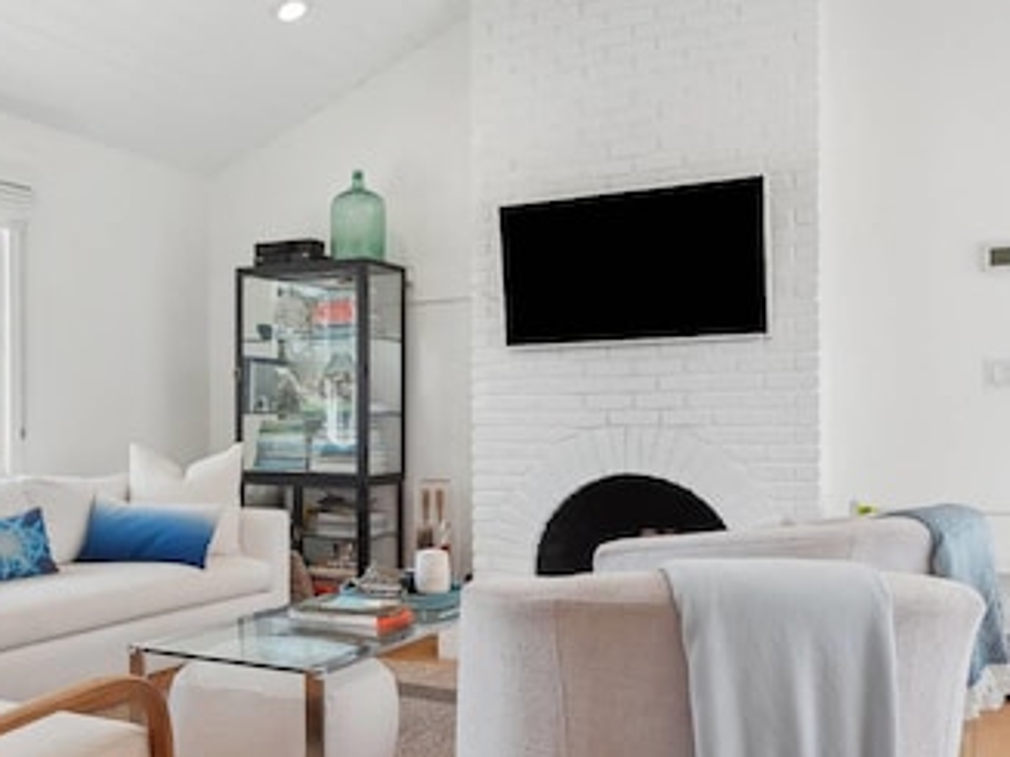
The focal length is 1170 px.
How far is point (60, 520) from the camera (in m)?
4.598
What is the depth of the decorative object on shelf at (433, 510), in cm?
560.9
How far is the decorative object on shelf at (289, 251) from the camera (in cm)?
564.1
